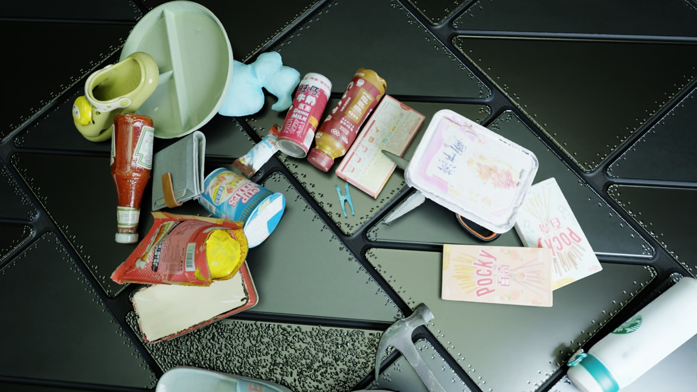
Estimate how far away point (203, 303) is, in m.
0.719
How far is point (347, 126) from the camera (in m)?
0.782
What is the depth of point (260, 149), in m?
0.804
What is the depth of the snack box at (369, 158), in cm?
81.3
